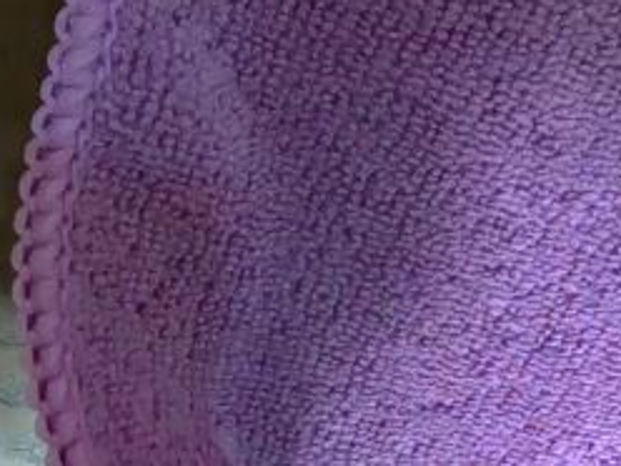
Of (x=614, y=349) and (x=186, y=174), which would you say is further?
(x=614, y=349)

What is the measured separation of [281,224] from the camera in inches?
3.78

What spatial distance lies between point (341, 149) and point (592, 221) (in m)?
0.034

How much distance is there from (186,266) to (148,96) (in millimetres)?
20

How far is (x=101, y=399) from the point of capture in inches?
3.50

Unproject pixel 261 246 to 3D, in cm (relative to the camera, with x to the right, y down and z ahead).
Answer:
(-0.6, 0.2, 9.6)

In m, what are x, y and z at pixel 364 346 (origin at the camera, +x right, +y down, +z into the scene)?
(0.007, 0.014, 0.104)

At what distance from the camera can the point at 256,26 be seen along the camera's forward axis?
0.087 m

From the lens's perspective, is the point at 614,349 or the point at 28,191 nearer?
the point at 28,191

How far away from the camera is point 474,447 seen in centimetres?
11.2

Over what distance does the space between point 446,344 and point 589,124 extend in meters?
0.032

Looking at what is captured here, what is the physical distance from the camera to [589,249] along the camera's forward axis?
0.346 ft

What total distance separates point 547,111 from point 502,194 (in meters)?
0.011

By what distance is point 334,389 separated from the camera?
10.5 centimetres

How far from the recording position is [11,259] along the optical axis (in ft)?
0.303

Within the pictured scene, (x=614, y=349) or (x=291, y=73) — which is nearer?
(x=291, y=73)

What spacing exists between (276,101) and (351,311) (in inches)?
1.11

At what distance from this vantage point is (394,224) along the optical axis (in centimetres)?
9.9

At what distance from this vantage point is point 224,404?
0.101 metres

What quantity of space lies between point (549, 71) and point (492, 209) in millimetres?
17

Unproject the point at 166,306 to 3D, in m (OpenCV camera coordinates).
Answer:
(-0.017, 0.009, 0.095)
